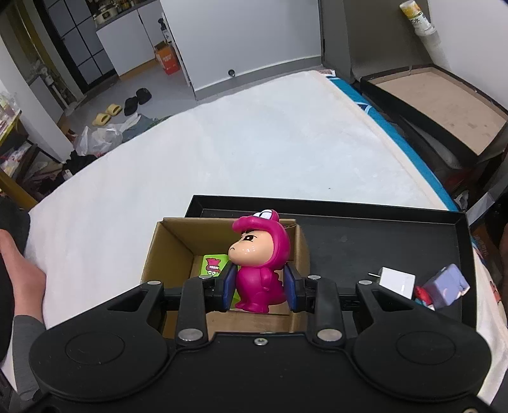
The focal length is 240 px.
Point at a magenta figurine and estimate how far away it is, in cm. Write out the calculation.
Position in the image: (263, 247)
Edges: (229, 258), (285, 263)
Span in the image = √((285 - 229)² + (263 - 258)²) = 56 px
Real span ≈ 3.0 cm
Distance from the camera = focal length · real span / span in the image = 240 · 3.0 / 56 = 12.9 cm
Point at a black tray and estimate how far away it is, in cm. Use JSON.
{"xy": [351, 240], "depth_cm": 29.1}
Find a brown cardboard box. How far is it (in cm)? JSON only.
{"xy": [180, 243], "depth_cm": 27.4}
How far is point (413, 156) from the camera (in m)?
0.346
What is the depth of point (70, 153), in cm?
133.7
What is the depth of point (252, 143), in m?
0.422
